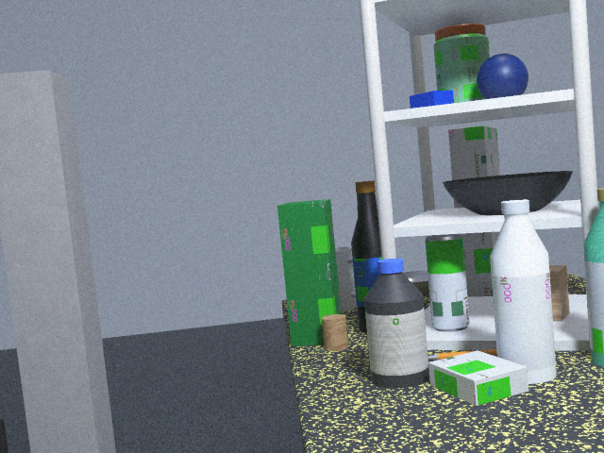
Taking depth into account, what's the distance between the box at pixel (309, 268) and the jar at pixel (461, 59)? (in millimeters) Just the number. 388
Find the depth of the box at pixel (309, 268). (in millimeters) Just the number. 984
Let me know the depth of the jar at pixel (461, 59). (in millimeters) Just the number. 1009
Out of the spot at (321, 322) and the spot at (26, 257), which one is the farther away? spot at (26, 257)
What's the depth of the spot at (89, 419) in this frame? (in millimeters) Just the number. 2200
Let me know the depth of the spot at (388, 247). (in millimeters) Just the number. 904
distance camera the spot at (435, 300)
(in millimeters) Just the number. 943
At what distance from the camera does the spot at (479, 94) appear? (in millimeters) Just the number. 1013
